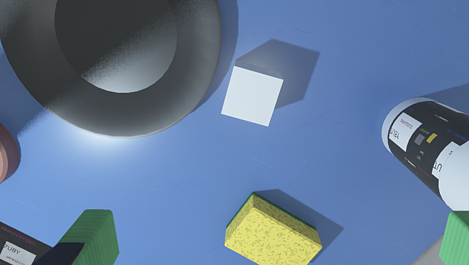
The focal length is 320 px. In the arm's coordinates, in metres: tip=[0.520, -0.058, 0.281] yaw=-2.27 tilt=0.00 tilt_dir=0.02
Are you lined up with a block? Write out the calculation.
Block: pixel (252, 93)
Spot straight below the gripper: (257, 98)
Gap right in the image ≈ -0.005 m
Gap up in the image ≈ 0.005 m
Image right, in the arm's axes = (cos(yaw), sin(yaw)) = (cos(-2.27), sin(-2.27)) = (-0.644, -0.765)
Image up, in the arm's axes = (-sin(yaw), cos(yaw)) = (0.765, -0.644)
Move = gap right · image right + gap up · image up = -0.005 · (-0.644, -0.765) + 0.005 · (0.765, -0.644) = (0.007, 0.001) m
New position = tip + move = (0.520, -0.058) + (0.007, 0.001) = (0.527, -0.057) m
Length of the move = √(0.007² + 0.001²) = 0.007 m
Lined up (within 0.02 m)? 0.007 < 0.02, so yes
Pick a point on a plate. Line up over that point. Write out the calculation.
Plate: pixel (114, 59)
Spot straight below the gripper: (257, 98)
Gap right in the image ≈ -0.138 m
Gap up in the image ≈ 0.030 m
Image right, in the arm's axes = (cos(yaw), sin(yaw)) = (cos(-2.27), sin(-2.27)) = (-0.644, -0.765)
Image up, in the arm's axes = (-sin(yaw), cos(yaw)) = (0.765, -0.644)
Move = gap right · image right + gap up · image up = -0.138 · (-0.644, -0.765) + 0.030 · (0.765, -0.644) = (0.112, 0.086) m
New position = tip + move = (0.520, -0.058) + (0.112, 0.086) = (0.632, 0.028) m
Length of the move = √(0.112² + 0.086²) = 0.141 m
Already lined up (within 0.02 m)? 0.141 ≥ 0.02, so no
